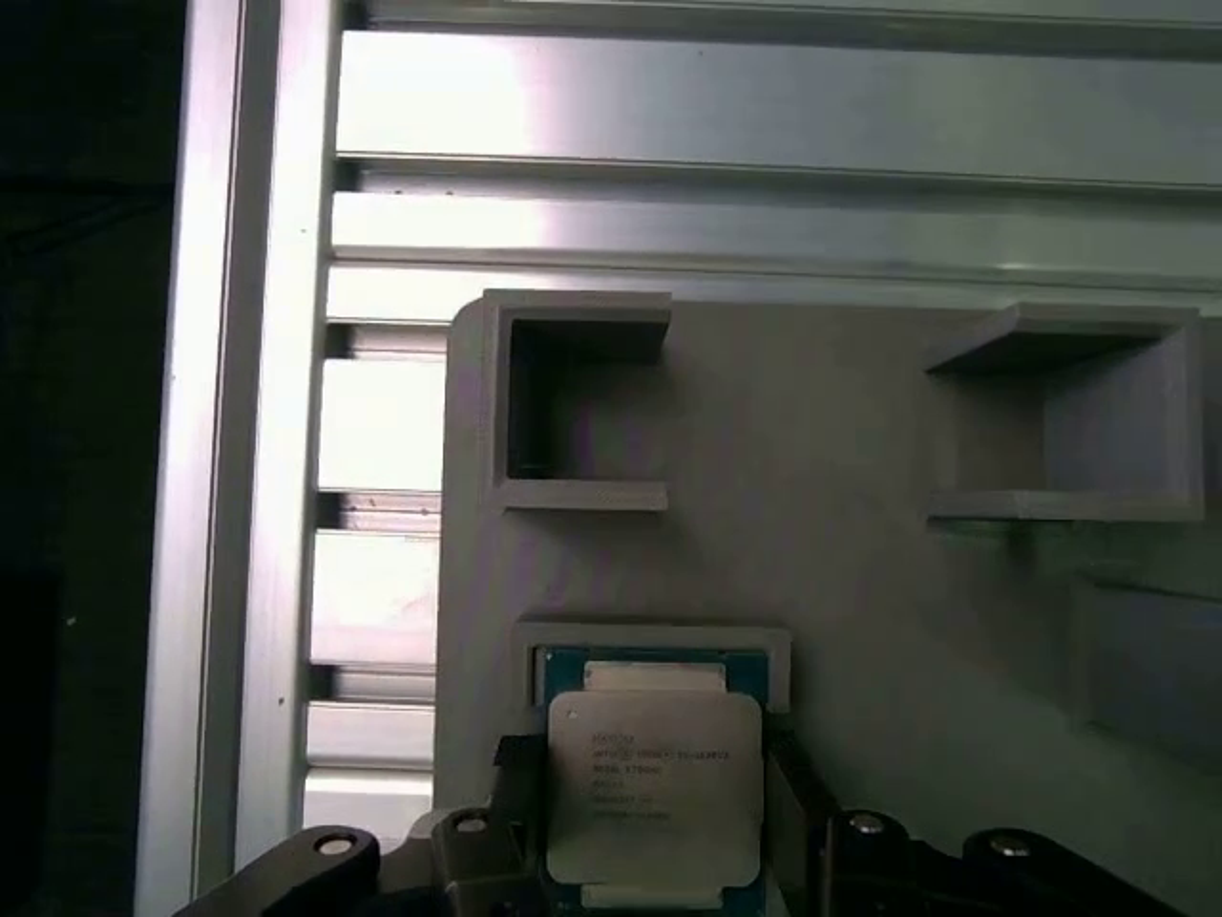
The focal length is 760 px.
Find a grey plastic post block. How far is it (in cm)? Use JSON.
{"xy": [1075, 400], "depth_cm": 15.8}
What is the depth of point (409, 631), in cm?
17.6
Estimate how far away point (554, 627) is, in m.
0.158
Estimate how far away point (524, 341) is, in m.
0.145
